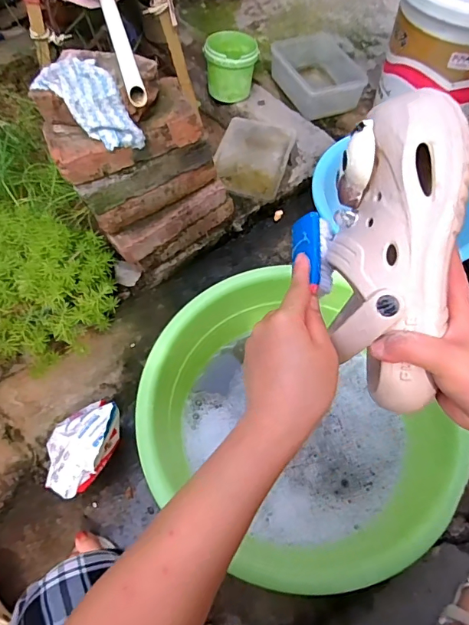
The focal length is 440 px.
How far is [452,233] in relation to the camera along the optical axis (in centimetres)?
29.8

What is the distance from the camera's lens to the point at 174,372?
0.69m

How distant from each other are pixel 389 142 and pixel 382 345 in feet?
0.47

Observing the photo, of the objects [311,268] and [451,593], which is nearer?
[311,268]

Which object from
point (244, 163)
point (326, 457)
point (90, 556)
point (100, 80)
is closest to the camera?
point (90, 556)

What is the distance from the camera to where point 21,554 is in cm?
71.8

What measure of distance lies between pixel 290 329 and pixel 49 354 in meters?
0.58

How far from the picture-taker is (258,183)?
101.8cm

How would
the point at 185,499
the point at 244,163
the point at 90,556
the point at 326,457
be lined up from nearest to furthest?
the point at 185,499, the point at 90,556, the point at 326,457, the point at 244,163

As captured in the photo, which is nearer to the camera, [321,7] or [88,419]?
[88,419]

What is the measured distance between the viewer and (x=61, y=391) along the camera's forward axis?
83.9cm

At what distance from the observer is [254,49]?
3.543 ft

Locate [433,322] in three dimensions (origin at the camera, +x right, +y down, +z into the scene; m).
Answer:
(0.142, 0.007, 0.315)

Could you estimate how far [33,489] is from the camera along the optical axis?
0.76 metres

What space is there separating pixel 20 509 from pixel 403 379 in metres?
0.71

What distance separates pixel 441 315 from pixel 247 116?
100.4cm

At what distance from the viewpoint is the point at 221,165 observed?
1.01 metres

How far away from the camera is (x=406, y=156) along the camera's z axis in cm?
30.1

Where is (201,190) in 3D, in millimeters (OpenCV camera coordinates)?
(-64, -236, 849)

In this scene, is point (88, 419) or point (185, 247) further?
point (185, 247)

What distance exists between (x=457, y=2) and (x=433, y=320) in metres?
0.88

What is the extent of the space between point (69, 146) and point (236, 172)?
0.43 m

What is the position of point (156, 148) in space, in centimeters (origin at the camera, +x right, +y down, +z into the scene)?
(-12.6, -26.5, 71.1)
